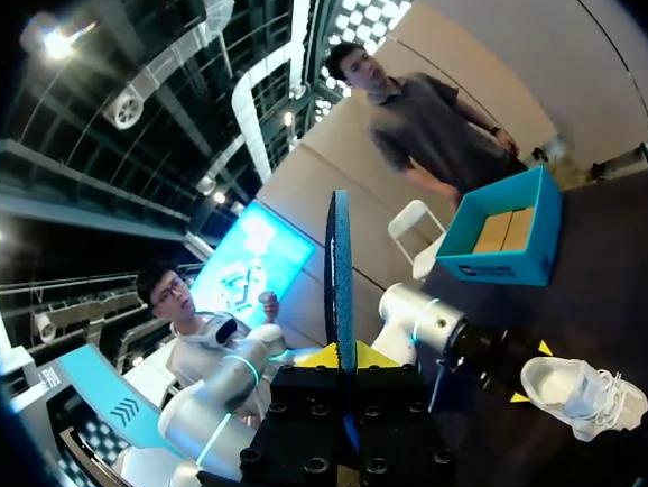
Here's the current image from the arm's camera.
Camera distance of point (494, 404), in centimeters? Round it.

31 cm

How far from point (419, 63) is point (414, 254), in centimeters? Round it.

183 cm

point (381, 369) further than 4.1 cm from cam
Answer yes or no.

Yes

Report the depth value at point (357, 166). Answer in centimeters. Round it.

208 cm

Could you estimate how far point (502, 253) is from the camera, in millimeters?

424 mm

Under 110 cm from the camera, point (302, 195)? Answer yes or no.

No

